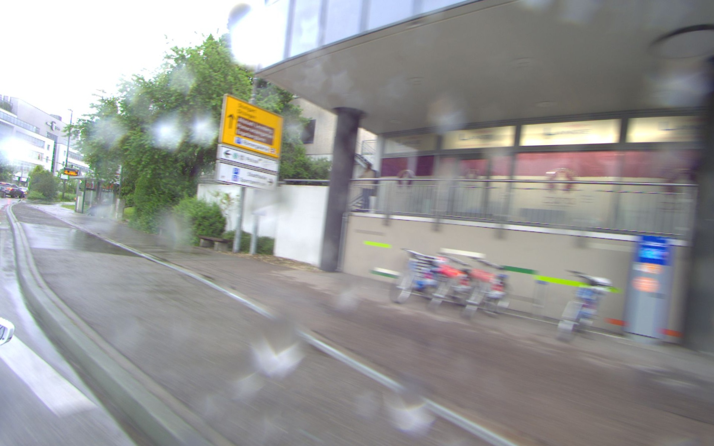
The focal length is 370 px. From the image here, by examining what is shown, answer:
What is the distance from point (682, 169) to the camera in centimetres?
850

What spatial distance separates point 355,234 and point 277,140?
16.8ft

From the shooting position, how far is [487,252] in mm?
8719

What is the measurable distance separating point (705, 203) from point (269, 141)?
12.1 metres

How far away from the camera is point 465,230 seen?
29.8 ft

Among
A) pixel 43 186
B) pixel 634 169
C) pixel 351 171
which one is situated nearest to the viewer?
pixel 634 169

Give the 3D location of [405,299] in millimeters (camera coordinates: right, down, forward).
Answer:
(979, 1320, 7633)

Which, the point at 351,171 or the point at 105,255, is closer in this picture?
the point at 105,255

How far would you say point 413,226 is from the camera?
10.0m

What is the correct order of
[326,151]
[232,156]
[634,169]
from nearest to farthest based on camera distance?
[634,169], [232,156], [326,151]

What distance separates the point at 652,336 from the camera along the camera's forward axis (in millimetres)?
6415

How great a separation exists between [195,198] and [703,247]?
16360mm

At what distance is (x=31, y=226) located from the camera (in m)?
14.5

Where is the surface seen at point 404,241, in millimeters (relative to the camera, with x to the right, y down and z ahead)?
(1276, 224, 10196)

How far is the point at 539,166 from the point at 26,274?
11524 millimetres

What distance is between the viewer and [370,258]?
10954 millimetres

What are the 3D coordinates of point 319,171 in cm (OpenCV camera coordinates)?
(-260, -392, 2424)

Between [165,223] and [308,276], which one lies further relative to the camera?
[165,223]

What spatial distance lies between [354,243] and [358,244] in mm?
218

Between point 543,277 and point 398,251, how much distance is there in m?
3.74

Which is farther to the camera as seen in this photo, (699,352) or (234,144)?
(234,144)

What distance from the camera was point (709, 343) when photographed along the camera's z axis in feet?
20.2

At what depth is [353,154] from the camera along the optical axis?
11.7m
